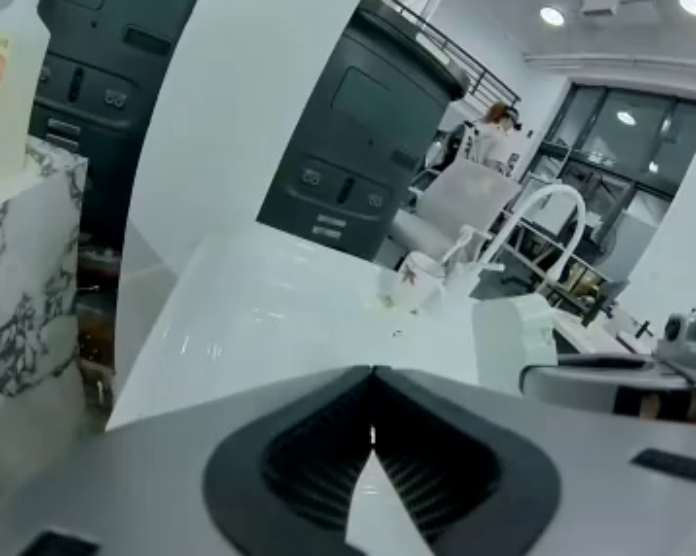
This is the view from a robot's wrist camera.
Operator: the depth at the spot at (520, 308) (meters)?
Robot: The spot at (520, 308) sits about 0.191 meters away.
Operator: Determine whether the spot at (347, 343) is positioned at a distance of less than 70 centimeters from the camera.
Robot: Yes.
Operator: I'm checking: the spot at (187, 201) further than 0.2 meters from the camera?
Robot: Yes.
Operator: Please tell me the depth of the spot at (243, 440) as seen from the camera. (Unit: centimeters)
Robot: Roughly 6.9 centimeters.
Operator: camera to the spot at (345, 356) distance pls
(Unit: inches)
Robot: About 15.1 inches.
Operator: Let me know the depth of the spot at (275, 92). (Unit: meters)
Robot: 0.374 meters, roughly.
